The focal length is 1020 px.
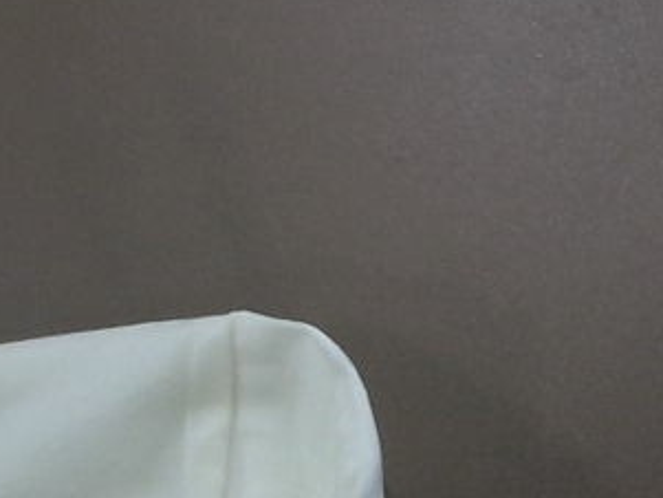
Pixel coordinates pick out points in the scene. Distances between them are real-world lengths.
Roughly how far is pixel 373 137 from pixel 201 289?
5.6 centimetres

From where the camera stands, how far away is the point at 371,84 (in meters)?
0.259

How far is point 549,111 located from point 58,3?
140 mm

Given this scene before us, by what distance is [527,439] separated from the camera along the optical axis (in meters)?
0.226

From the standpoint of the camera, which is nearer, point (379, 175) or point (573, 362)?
point (573, 362)

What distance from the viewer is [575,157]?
241 millimetres

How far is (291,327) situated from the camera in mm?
232

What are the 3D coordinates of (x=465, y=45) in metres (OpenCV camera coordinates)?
(0.034, -0.052, 0.256)

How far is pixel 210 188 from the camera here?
260 millimetres

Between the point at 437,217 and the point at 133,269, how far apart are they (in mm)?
77

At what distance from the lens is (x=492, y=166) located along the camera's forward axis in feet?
0.805

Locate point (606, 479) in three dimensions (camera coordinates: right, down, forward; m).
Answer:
(0.059, 0.050, 0.220)

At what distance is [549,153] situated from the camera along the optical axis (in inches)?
9.56

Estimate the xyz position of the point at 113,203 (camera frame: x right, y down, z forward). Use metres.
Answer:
(-0.055, -0.012, 0.265)

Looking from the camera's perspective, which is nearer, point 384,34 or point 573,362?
point 573,362

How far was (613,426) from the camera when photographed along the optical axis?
0.222m

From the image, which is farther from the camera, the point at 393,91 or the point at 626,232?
the point at 393,91

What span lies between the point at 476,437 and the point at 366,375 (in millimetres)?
29

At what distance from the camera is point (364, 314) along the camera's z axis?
0.242 m

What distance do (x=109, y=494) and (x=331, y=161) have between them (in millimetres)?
93

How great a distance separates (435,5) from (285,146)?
0.054 metres
